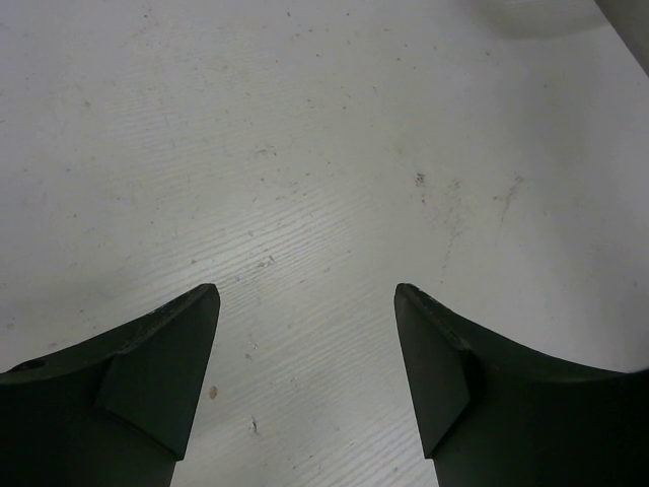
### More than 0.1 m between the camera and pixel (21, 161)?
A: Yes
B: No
A: Yes

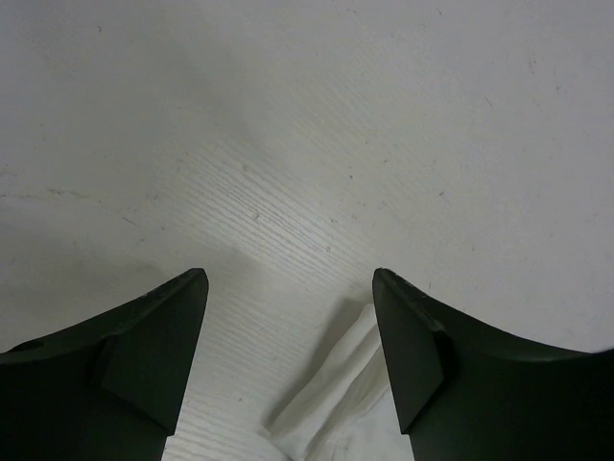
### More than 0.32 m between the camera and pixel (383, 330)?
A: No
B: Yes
A: No

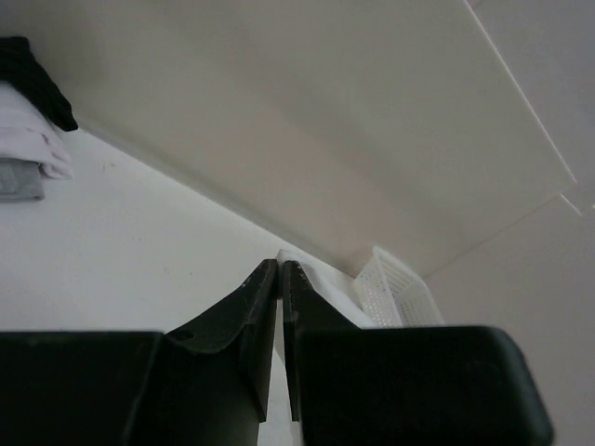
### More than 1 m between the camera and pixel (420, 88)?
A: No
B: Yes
A: No

